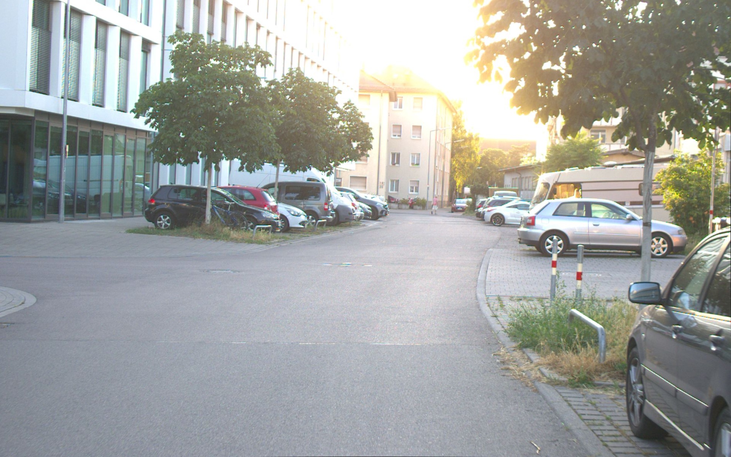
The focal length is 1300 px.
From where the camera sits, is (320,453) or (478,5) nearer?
(320,453)

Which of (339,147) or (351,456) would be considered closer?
(351,456)

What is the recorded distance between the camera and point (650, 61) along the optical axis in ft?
36.8

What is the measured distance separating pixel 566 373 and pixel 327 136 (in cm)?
3563

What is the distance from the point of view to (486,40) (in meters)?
11.6

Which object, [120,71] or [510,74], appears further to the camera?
[120,71]

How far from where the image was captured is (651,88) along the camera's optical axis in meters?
11.1

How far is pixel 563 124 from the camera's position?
1199 centimetres

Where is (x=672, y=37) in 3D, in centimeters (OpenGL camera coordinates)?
(270, 161, -1139)

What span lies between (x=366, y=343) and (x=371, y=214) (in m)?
46.2

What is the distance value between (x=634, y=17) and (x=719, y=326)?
5.72 m

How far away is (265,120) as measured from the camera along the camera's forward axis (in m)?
37.1

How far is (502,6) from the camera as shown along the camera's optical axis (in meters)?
11.6

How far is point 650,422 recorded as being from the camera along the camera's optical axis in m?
8.33

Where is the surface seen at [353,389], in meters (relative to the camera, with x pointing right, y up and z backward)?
(-0.08, -1.35, -10.75)

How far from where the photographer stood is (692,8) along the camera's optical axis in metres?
10.8

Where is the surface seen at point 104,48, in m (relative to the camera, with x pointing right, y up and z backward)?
(-8.53, 5.72, -43.00)

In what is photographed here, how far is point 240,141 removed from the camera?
36.9 metres

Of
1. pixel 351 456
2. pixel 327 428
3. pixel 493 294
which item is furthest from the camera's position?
pixel 493 294

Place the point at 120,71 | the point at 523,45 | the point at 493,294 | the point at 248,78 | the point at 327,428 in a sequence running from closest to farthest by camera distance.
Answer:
the point at 327,428
the point at 523,45
the point at 493,294
the point at 248,78
the point at 120,71

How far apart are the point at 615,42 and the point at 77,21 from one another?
31640mm

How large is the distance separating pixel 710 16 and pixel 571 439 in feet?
12.8

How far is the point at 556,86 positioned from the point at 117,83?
117 ft
